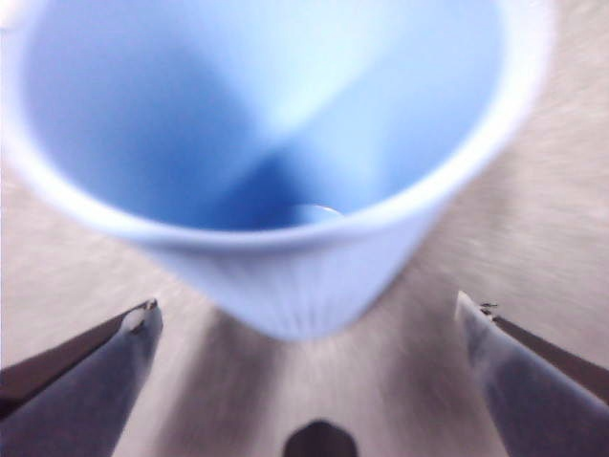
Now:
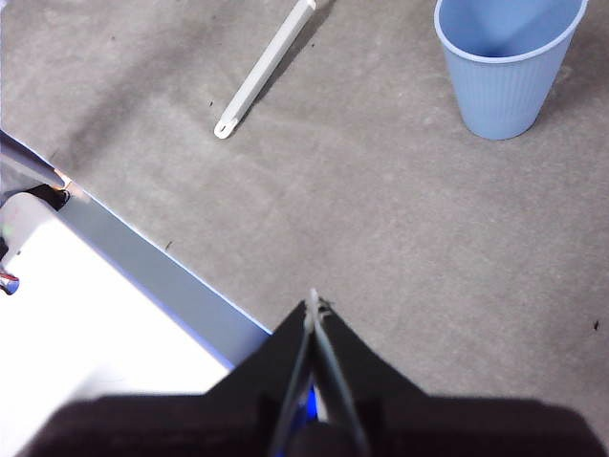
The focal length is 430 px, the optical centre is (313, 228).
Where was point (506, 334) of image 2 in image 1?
out of view
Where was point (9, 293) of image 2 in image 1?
out of view
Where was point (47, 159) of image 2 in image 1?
out of view
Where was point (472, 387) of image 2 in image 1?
out of view
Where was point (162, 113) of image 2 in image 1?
out of view
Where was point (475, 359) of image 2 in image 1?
out of view
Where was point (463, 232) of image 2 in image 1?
out of view
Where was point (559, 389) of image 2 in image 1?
out of view
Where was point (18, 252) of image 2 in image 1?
out of view
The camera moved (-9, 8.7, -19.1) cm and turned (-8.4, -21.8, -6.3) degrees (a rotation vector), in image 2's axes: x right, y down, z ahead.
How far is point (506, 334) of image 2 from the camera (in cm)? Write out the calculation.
Match in image 1: out of view, so can't triangulate
Depth by eye ≈ 29.3 cm
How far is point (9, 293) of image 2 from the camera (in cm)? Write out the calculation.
Match in image 1: out of view, so can't triangulate
Depth by eye ≈ 46.2 cm
